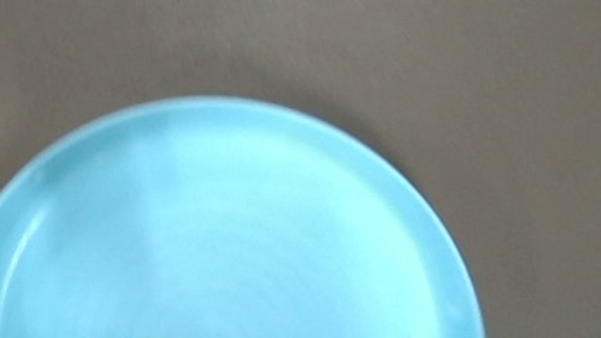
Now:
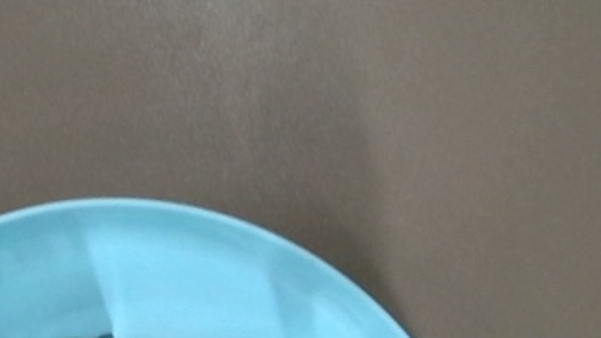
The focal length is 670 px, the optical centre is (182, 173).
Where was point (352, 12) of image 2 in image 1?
out of view
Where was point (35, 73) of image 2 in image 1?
[123, 7]
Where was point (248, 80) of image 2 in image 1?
[296, 4]
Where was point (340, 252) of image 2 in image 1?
[374, 140]
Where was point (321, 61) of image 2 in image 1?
out of view
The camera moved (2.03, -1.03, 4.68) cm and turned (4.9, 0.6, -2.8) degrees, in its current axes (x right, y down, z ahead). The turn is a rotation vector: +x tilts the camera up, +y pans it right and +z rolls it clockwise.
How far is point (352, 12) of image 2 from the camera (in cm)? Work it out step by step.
Same point in image 1: out of view, so can't triangulate
Depth by eye ≈ 18.0 cm
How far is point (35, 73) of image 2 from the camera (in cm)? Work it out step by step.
Same point in image 1: (123, 7)
Lens distortion: small
With the camera's turn undone = (123, 7) rotated by (-4.9, -0.6, 2.8) degrees = (124, 64)
Disparity in x = 124 − 35 = 89 px
Pixels from centre = 124 − 182 = -58 px
Depth = (focal length × move right − pixels from centre × move ahead) / disparity = (670 × 2.03 − (-58) × 4.68) / 89 = (1360.1 − (-271.44)) / 89 = 1631.54 / 89 = 18.3 cm
